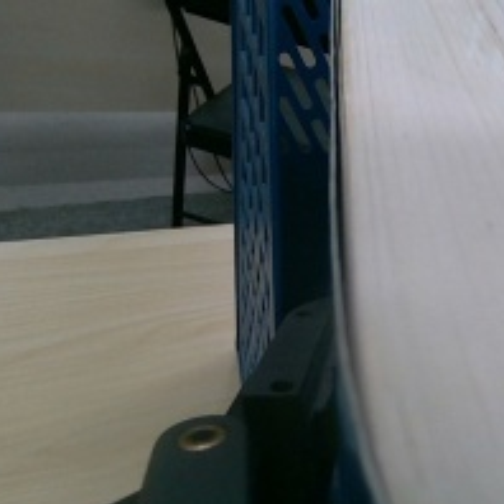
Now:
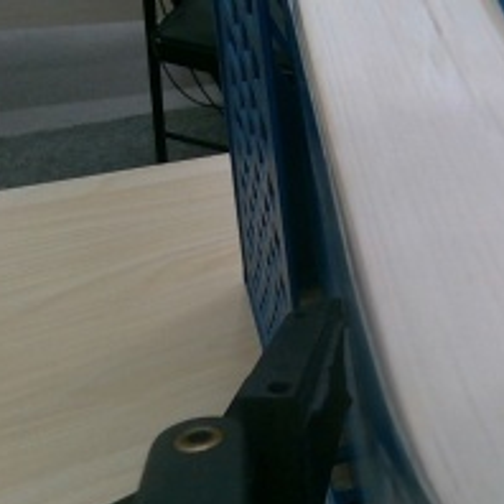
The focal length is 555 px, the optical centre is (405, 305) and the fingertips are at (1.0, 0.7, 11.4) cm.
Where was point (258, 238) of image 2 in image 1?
[252, 296]
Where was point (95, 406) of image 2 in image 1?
[57, 468]
